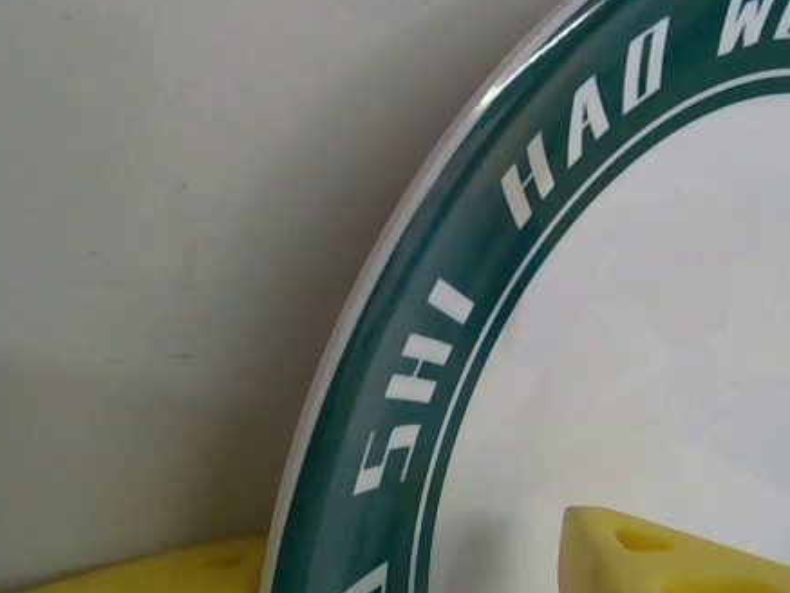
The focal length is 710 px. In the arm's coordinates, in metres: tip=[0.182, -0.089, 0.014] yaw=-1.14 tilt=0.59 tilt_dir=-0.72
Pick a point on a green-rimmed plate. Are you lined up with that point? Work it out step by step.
Green-rimmed plate: pixel (677, 288)
Where the gripper would land: (427, 543)
Error right in the image ≈ 0.045 m
Error up in the image ≈ 0.029 m
Image right, in the arm's axes = (cos(yaw), sin(yaw)) = (cos(-1.14), sin(-1.14)) = (0.418, -0.909)
Image up, in the arm's axes = (-sin(yaw), cos(yaw)) = (0.909, 0.418)
Move = error right × image right + error up × image up = 0.045 × (0.418, -0.909) + 0.029 × (0.909, 0.418) = (0.045, -0.029) m
Target = tip + move = (0.182, -0.089) + (0.045, -0.029) = (0.227, -0.118) m
Length of the move = √(0.045² + (-0.029)²) = 0.054 m
Lined up (within 0.02 m)? 0.054 ≥ 0.02, so no
